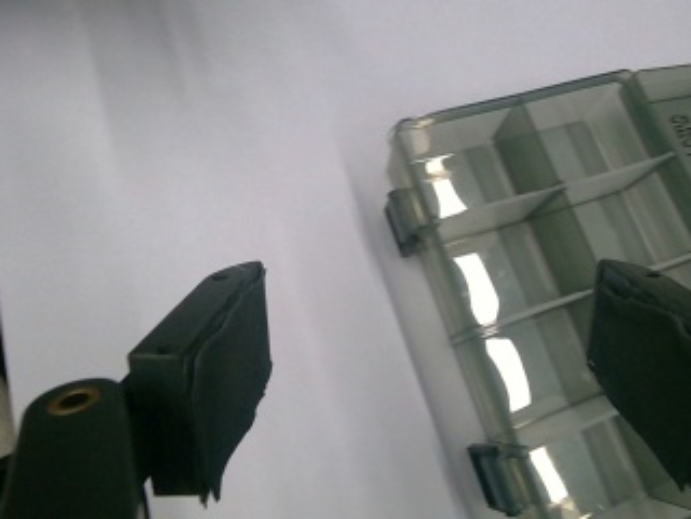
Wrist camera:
(1) Now determine: point (322, 310) or point (482, 373), which is farther from the camera?
Solution: point (322, 310)
(2) please estimate depth for point (448, 161)
Measure in inches.
Solution: 9.8
(3) Need the closer of point (493, 24) and point (581, 195) to the camera.
Solution: point (581, 195)
(4) distance point (476, 472) and point (482, 373)
Measure in inches.
Solution: 2.1
(5) Is point (476, 472) less than 6.2 inches from the camera? Write 1 for yes and 0 for no.
Solution: 0
